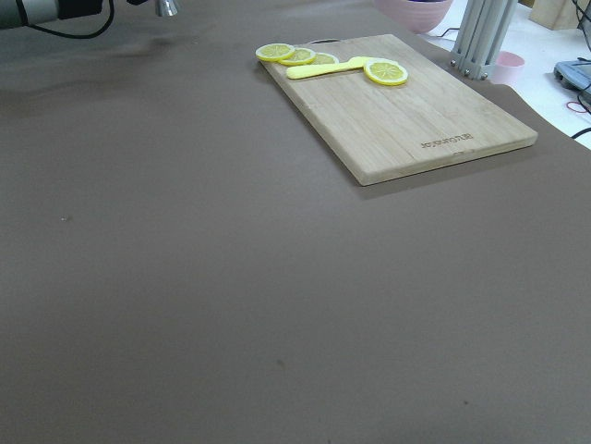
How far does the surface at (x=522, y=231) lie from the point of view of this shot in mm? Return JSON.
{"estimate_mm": 404}
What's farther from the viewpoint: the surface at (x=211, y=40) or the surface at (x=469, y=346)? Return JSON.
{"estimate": "surface at (x=211, y=40)"}
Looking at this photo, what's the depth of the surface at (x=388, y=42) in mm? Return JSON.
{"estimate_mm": 690}
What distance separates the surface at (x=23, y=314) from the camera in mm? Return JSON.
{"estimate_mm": 311}
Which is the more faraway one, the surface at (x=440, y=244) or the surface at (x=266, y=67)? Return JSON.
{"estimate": "surface at (x=266, y=67)"}
